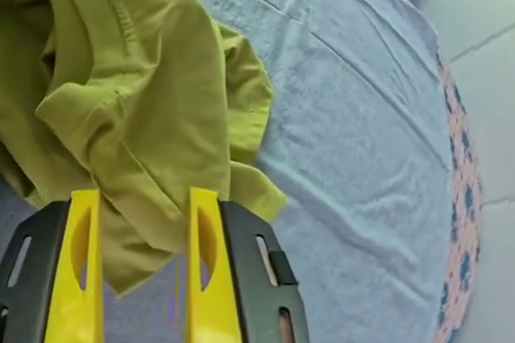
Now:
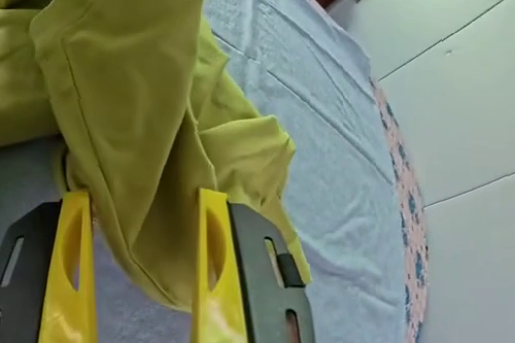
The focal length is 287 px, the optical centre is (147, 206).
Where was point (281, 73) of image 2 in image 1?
[327, 36]
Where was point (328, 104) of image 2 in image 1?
[379, 73]
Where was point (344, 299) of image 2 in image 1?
[367, 275]
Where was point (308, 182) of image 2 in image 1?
[341, 147]
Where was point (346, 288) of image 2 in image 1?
[371, 265]
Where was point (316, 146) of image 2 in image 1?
[358, 113]
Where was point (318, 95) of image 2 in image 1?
[369, 62]
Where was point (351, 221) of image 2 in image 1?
[389, 197]
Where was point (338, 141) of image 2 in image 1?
[386, 112]
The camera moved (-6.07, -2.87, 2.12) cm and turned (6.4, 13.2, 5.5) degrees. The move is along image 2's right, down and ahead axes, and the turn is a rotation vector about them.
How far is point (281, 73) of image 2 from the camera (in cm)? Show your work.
In image 1: (327, 36)
Lens distortion: too large to triangulate
Estimated depth ≈ 45.9 cm
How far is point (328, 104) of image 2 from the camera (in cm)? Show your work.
In image 1: (379, 73)
Lens distortion: too large to triangulate
Estimated depth ≈ 51.3 cm
